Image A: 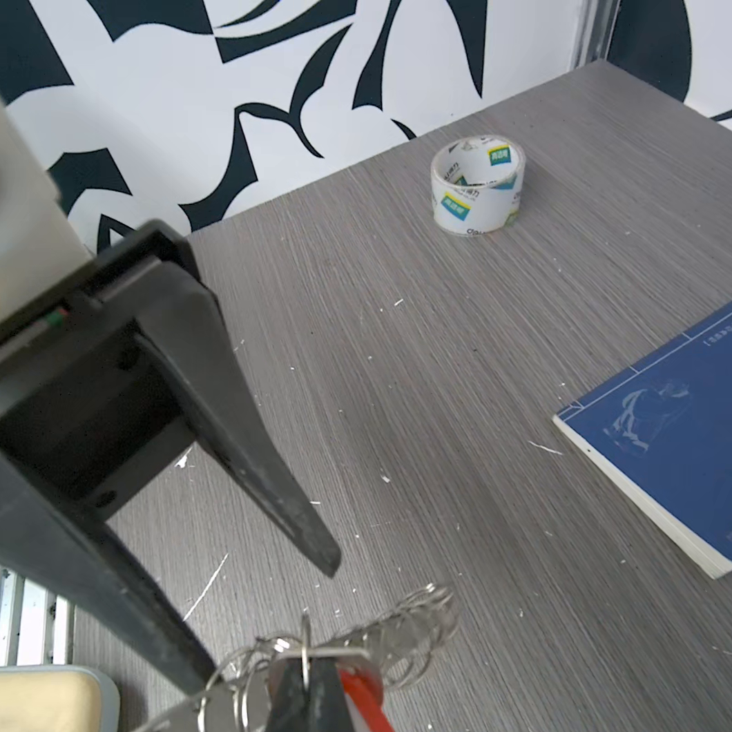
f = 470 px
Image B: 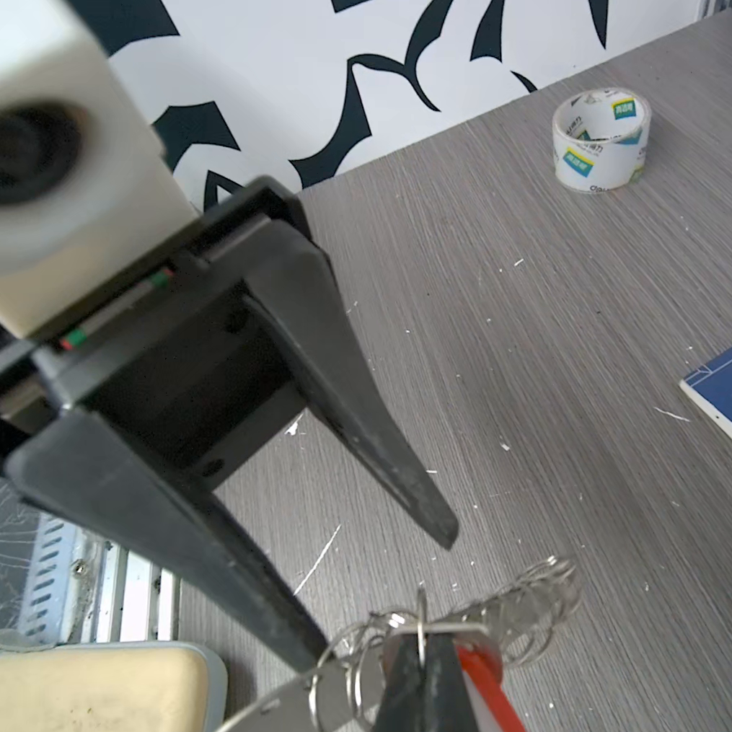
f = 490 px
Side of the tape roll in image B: right.
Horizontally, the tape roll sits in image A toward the right.
